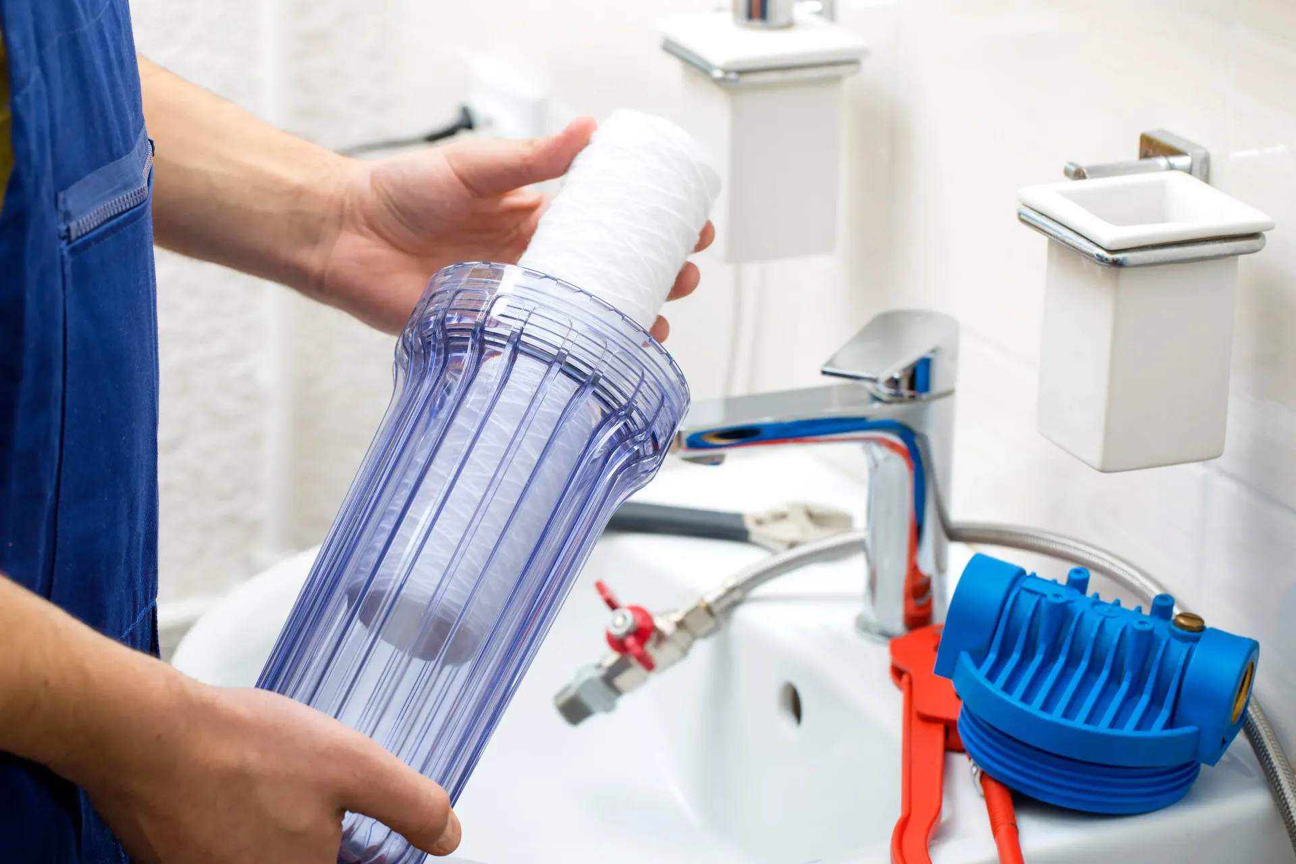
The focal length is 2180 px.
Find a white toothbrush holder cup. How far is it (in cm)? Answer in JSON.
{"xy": [1138, 316], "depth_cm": 82.7}
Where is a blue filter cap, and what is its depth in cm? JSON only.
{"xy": [1089, 689], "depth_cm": 84.6}
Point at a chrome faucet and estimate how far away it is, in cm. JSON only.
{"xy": [891, 442], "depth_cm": 96.4}
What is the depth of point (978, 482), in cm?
107.3
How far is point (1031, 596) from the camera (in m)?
0.861
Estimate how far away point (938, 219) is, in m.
1.054
